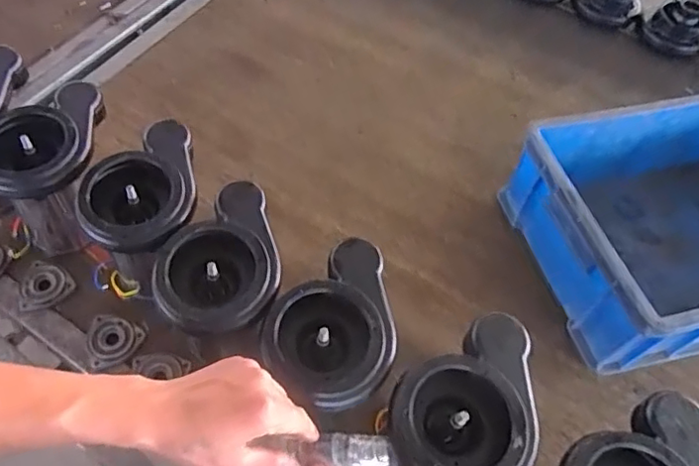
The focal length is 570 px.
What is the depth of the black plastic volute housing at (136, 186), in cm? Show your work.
Endpoints: (153, 124), (153, 250)
Real size ≈ 14.0 cm
Apparent size = 250 - 124 = 126 px
Depth = focal length · real size / apparent size = 570 · 14.0 / 126 = 63.3 cm
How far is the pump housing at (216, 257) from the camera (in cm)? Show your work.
Endpoints: (229, 183), (229, 333)
Real size ≈ 15.5 cm
Apparent size = 333 - 183 = 150 px
Depth = focal length · real size / apparent size = 570 · 15.5 / 150 = 58.9 cm
